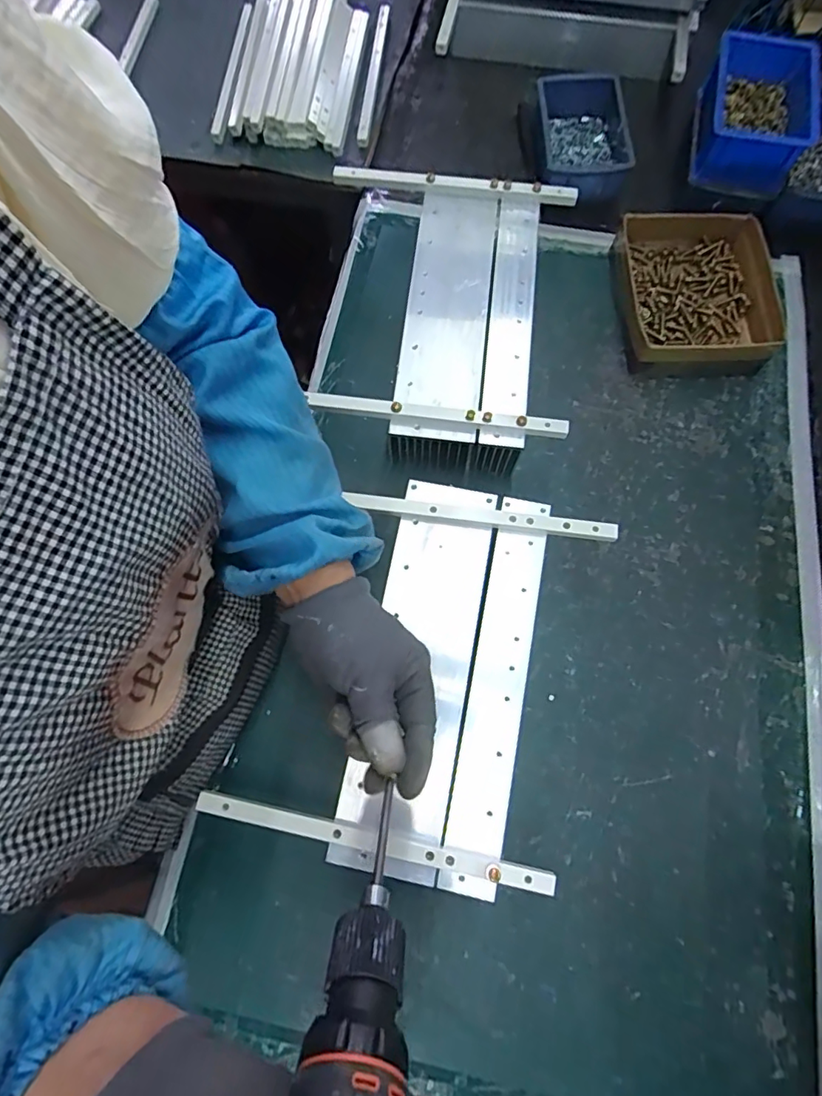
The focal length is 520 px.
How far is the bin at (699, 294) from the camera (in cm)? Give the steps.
Edge pixels: (614, 295), (780, 296)
True span ~ 17.2 cm
Span in the image = sqrt((780 - 614)**2 + (296 - 295)**2) = 166 px
Distance = focal length * true span / span in the image = 520 * 17.2 / 166 = 53.9 cm
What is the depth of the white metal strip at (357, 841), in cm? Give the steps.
Edge pixels: (201, 796), (556, 878)
True span ~ 24.8 cm
Span in the image = sqrt((556 - 201)**2 + (878 - 796)**2) = 364 px
Distance = focal length * true span / span in the image = 520 * 24.8 / 364 = 35.4 cm
